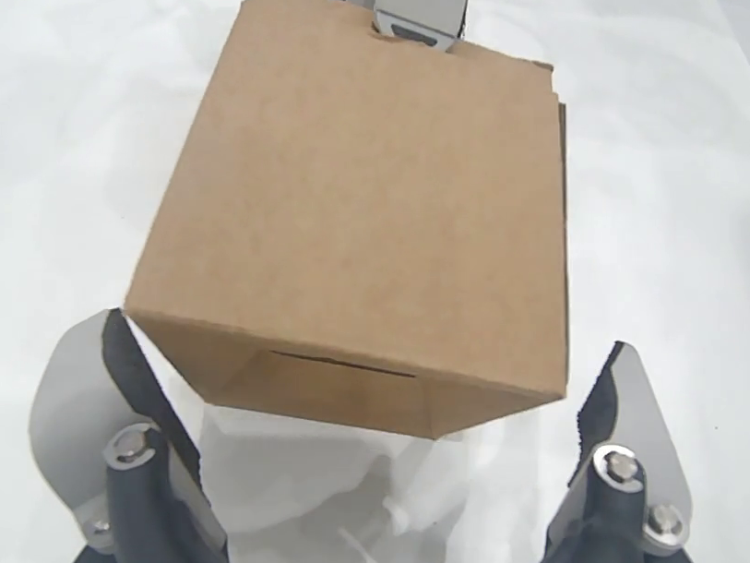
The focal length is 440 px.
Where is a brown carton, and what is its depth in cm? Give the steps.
Pixel: (355, 250)
Endpoints: (175, 168), (565, 296)
Apparent span = sqrt((565 - 175)**2 + (296 - 168)**2) = 410 px
Physical span ~ 8.4 cm
Distance from the camera = focal length * physical span / apparent span = 440 * 8.4 / 410 = 9.0 cm
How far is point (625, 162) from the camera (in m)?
0.245
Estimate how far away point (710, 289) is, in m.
0.216
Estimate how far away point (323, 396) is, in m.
0.116
